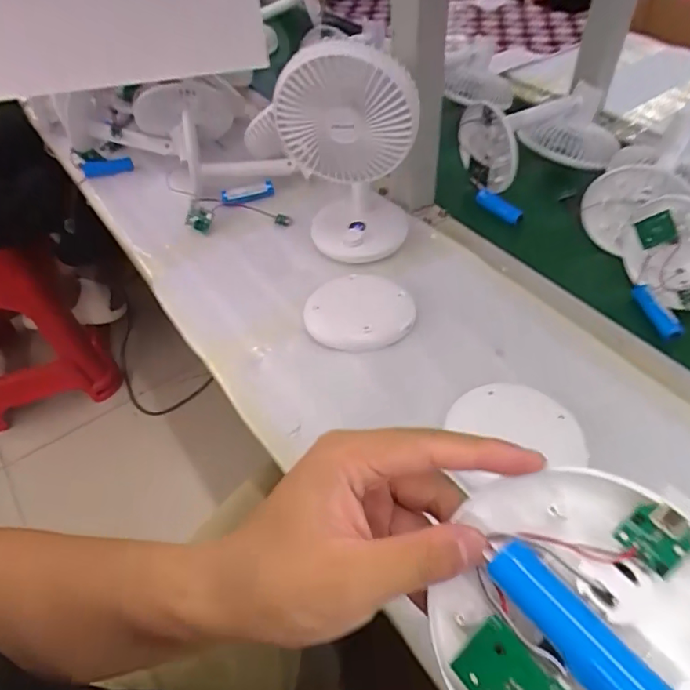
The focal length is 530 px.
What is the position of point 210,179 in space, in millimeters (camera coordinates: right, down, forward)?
(-176, -217, 694)

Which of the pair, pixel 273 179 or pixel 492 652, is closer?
pixel 492 652

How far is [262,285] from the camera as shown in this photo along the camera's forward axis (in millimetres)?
588

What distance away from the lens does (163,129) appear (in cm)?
76.8

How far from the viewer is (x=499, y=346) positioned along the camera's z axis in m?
0.496

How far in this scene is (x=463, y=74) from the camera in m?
0.768

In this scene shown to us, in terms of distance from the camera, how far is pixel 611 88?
2.367 feet

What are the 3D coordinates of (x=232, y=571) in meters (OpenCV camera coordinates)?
(-0.046, 0.092, 0.216)

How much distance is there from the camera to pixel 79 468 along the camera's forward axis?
4.851 feet

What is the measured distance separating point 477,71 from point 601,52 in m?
0.188

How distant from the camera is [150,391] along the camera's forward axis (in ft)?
5.272

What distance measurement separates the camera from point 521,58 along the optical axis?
0.853 meters

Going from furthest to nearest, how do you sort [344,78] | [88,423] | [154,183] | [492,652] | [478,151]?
[88,423] → [154,183] → [478,151] → [344,78] → [492,652]

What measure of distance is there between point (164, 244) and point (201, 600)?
1.671 feet

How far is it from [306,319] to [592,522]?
0.355 meters

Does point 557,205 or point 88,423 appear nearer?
point 557,205

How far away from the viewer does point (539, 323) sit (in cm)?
49.8

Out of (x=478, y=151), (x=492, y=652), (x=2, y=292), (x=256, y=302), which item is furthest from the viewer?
(x=2, y=292)

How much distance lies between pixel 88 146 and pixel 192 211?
0.293m

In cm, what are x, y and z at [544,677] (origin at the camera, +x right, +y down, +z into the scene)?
(6.8, 11.4, 18.1)

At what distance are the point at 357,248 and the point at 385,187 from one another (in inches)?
5.40

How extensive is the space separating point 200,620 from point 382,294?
0.352 m
